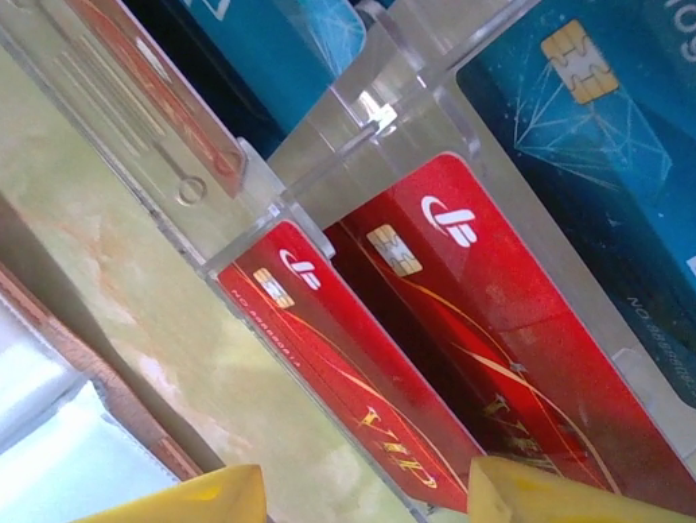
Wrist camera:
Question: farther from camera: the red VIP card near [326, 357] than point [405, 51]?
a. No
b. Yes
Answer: b

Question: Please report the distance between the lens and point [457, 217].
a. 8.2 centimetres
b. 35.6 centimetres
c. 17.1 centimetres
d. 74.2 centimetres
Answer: a

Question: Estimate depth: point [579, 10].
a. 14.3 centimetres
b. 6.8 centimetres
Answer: b

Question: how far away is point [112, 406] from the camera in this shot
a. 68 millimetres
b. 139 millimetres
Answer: b

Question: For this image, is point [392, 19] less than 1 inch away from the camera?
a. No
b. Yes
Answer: a

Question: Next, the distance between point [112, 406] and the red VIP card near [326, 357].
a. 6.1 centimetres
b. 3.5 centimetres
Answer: a

